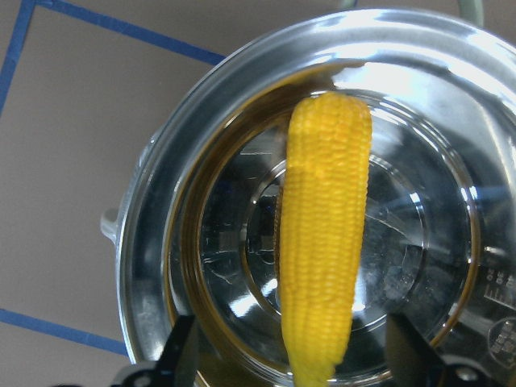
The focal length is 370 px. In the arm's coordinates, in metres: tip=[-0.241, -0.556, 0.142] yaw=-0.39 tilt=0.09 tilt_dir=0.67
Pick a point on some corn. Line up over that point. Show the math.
Corn: pixel (328, 144)
Where the gripper would land: (280, 300)
Gap right in the picture ~ 0.025 m
Gap up in the picture ~ 0.082 m
Picture right, in the arm's axes = (cos(yaw), sin(yaw)) = (cos(-0.39), sin(-0.39)) = (0.925, -0.380)
Picture up, in the arm's axes = (-sin(yaw), cos(yaw)) = (0.380, 0.925)
Move = gap right * picture right + gap up * picture up = 0.025 * (0.925, -0.380) + 0.082 * (0.380, 0.925) = (0.054, 0.066) m
New position = tip + move = (-0.241, -0.556) + (0.054, 0.066) = (-0.187, -0.490) m
Length of the move = sqrt(0.054**2 + 0.066**2) = 0.085 m
Lined up already (within 0.02 m)? 0.085 >= 0.02, so no
